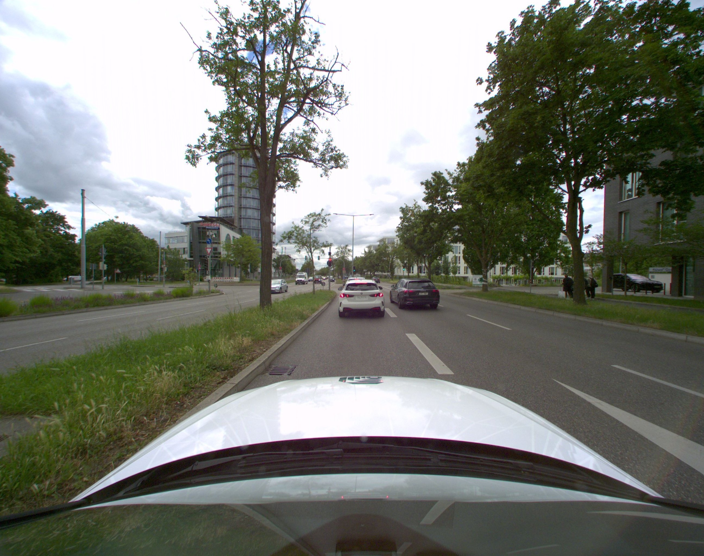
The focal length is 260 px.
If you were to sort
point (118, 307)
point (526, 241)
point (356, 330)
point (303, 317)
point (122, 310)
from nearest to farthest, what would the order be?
1. point (356, 330)
2. point (303, 317)
3. point (122, 310)
4. point (118, 307)
5. point (526, 241)

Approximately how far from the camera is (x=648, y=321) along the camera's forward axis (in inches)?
284

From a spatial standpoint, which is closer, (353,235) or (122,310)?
(122,310)

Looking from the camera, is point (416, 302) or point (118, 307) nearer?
point (416, 302)

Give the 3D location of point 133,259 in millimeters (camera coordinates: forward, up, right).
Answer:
(50302, 3151, -42611)

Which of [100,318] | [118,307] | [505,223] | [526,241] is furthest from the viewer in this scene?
[526,241]

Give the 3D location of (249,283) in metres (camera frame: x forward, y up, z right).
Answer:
(55.49, -1.42, -22.66)

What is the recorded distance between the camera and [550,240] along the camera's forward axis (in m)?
32.6

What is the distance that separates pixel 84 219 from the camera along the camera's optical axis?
3113cm

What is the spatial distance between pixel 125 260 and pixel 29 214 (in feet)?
114

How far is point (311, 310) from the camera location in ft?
34.9

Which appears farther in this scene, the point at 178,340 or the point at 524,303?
the point at 524,303

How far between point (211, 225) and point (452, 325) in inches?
2901

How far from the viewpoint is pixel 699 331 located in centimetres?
601

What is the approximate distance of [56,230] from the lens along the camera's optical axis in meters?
62.2

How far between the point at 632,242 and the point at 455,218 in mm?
10818

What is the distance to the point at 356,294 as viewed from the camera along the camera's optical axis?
9.89 m

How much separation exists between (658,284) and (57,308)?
132ft

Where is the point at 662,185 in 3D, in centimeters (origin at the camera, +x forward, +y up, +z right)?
(921, 315, 1067)

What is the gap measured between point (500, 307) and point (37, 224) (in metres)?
38.5

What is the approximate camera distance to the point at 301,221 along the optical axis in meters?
19.9

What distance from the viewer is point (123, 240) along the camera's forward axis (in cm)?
4978

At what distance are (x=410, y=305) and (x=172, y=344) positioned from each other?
8646mm
